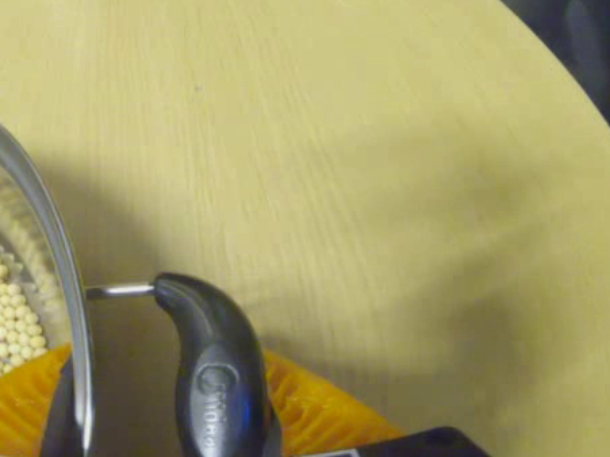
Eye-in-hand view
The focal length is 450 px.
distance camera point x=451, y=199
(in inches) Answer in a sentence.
The distance between the lens and point x=451, y=199 is 8.6in.
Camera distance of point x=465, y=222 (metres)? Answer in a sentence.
The camera is separated from point x=465, y=222 by 0.212m.
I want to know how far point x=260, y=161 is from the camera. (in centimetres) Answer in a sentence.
From where the picture was taken, point x=260, y=161 is about 21.7cm away.
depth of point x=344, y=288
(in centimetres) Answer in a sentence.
Seen from the camera, point x=344, y=288 lies at a depth of 19.0cm.
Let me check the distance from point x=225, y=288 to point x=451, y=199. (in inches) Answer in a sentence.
The direct distance between point x=225, y=288 and point x=451, y=199 works out to 4.8in.
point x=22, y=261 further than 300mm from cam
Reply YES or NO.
NO
